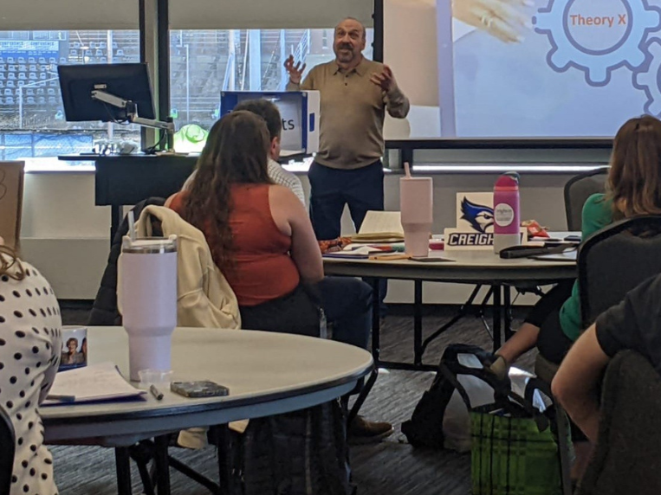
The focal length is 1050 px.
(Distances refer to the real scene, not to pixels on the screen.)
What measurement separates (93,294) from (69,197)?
2.07 ft

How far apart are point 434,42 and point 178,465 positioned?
3.65 m

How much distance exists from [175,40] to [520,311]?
269 cm

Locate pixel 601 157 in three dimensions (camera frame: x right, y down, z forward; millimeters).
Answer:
(1500, -496, 5723)

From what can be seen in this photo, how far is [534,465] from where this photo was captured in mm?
2792

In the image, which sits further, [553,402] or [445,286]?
[445,286]

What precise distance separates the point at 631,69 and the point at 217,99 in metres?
2.52

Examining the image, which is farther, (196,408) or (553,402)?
(553,402)

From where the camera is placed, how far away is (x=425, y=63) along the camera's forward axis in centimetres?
569

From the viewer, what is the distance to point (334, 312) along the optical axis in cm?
352

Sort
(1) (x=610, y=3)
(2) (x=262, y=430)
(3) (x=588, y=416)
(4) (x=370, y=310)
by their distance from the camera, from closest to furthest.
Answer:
(3) (x=588, y=416) < (2) (x=262, y=430) < (4) (x=370, y=310) < (1) (x=610, y=3)

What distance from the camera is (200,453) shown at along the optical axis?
3.53 metres

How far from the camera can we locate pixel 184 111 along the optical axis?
21.6 feet

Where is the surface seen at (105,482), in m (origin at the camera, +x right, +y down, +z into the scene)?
(-0.69, 0.72, 3.26)

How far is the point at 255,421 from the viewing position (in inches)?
111

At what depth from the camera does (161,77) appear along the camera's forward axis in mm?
6567

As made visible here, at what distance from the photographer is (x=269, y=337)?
6.69 ft

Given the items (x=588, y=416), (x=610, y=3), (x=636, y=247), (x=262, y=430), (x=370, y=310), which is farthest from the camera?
(x=610, y=3)

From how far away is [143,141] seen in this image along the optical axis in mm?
6595

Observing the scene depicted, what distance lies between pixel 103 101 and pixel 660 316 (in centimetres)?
497

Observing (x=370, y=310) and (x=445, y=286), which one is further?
(x=445, y=286)

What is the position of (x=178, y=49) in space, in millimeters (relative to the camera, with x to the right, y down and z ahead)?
(-942, -1232, 6540)

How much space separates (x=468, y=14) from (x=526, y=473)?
11.2 feet
